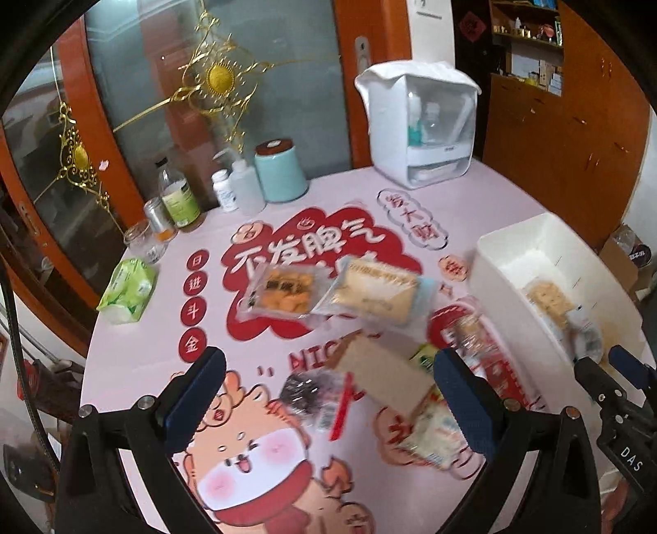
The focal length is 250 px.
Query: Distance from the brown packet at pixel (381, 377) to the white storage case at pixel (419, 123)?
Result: Around 525 millimeters.
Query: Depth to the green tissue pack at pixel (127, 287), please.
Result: Around 404 millimeters.
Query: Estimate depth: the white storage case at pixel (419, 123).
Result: Around 467 millimeters.
